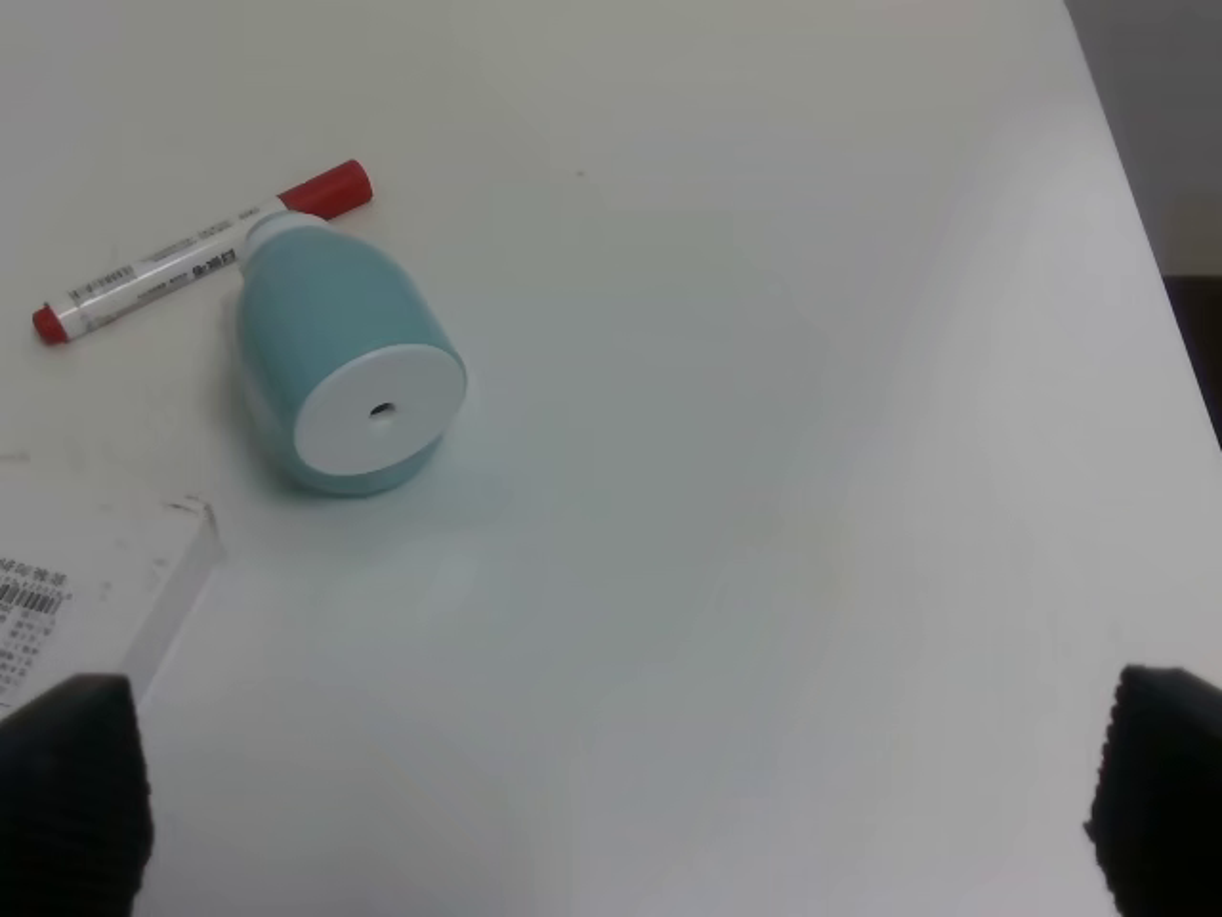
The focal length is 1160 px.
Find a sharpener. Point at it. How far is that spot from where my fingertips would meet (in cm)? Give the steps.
Where the fingertips would meet: pixel (639, 749), depth: about 12.0 cm
Sharpener: pixel (350, 381), depth: about 36.5 cm
Ahead = object depth - fingertip depth = 36.5 - 12.0 = 24.5 cm
Right of the fingertips: about -8.5 cm
Down from the fingertips: about -5.5 cm
Straight-line distance = sqrt(ahead^2 + right^2 + down^2) = sqrt(24.5^2 + (-8.5)^2 + (-5.5)^2) = 26.5 cm
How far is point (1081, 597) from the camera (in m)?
0.416
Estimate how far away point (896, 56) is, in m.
0.600
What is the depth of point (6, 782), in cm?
9.3
